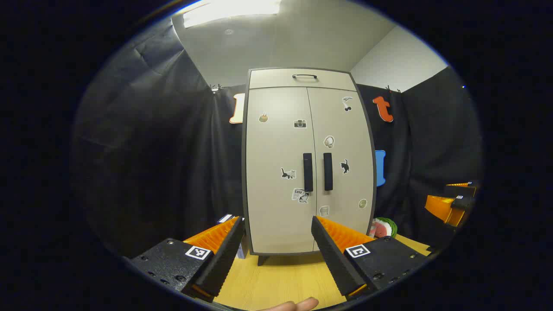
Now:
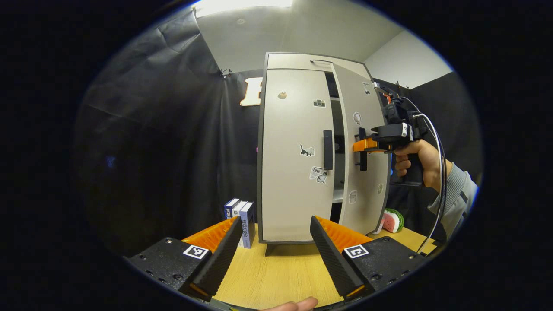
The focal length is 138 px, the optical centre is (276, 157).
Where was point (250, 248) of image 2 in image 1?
[244, 259]
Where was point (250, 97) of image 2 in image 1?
[238, 114]
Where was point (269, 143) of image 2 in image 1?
[252, 166]
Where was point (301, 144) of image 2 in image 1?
[282, 168]
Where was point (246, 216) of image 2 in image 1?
hidden
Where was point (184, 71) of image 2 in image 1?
[171, 93]
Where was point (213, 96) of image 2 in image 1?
[202, 113]
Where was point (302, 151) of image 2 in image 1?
[283, 174]
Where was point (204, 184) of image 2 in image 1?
[198, 200]
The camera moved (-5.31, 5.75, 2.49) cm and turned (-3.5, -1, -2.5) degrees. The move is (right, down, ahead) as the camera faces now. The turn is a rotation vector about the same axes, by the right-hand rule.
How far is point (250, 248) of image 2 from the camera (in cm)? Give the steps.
Same point in image 1: (244, 259)
Lens distortion: too large to triangulate
Depth ~ 50.6 cm
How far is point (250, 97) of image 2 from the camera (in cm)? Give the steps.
Same point in image 1: (238, 114)
Lens distortion: too large to triangulate
Depth ~ 90.8 cm
